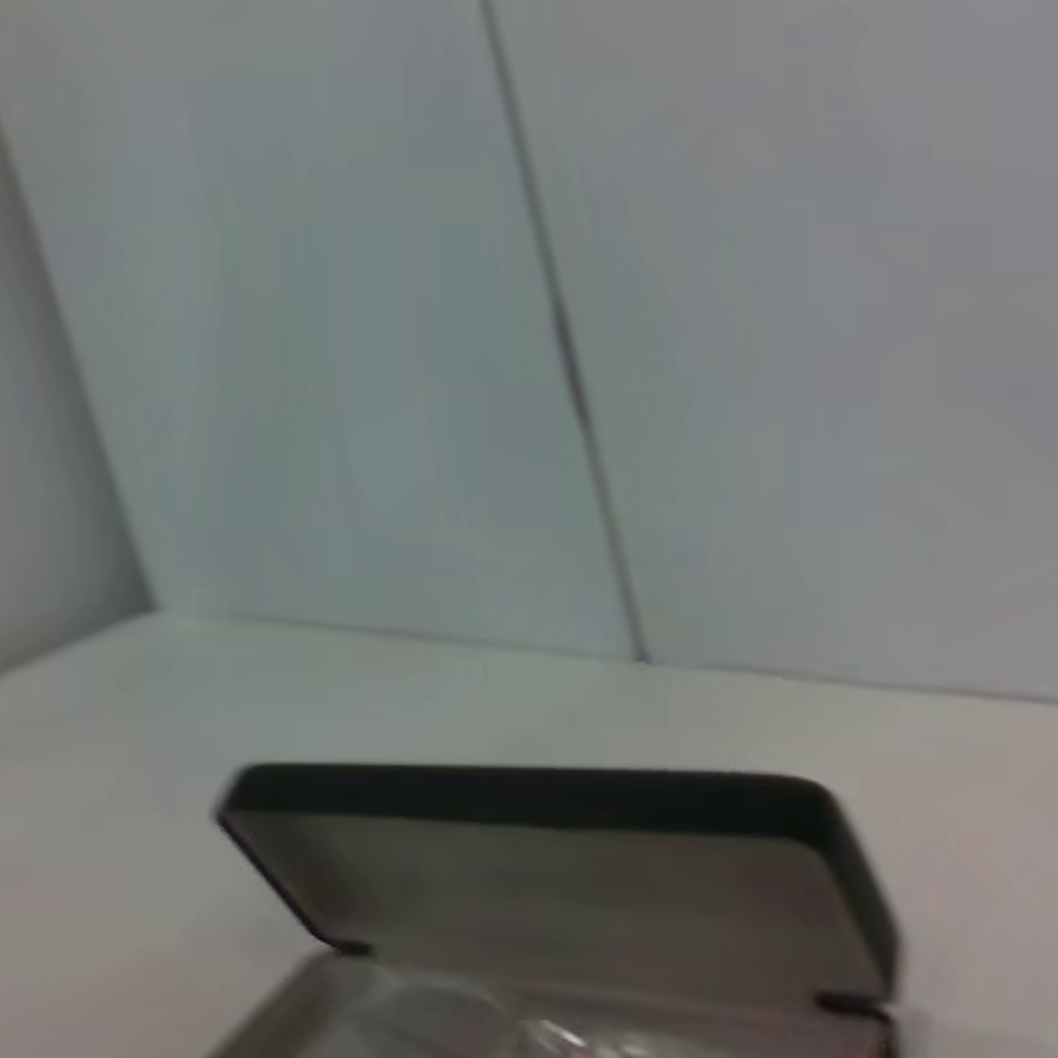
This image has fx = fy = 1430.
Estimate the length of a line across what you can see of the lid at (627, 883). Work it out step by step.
Physical span ≈ 16.3 cm
Endpoints: (250, 861), (882, 898)
Span in pixels = sqrt((882 - 250)^2 + (898 - 861)^2) = 633 px
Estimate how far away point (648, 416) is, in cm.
54.9
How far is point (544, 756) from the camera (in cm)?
54.4
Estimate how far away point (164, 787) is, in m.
0.61
